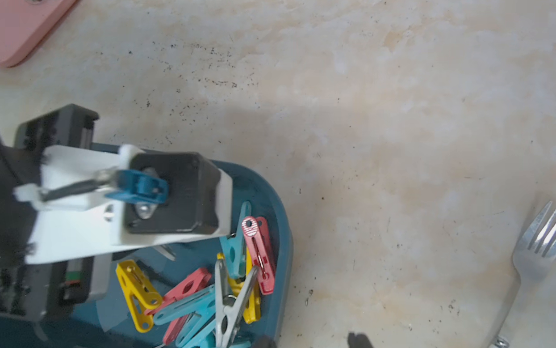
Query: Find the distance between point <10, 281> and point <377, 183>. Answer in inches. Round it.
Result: 9 in.
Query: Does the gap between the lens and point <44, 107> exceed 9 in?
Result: Yes.
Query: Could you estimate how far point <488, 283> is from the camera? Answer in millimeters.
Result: 193 mm.
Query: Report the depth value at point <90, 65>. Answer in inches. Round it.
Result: 14 in.
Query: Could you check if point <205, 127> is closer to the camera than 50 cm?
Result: Yes.
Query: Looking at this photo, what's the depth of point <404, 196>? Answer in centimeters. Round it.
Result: 22 cm.
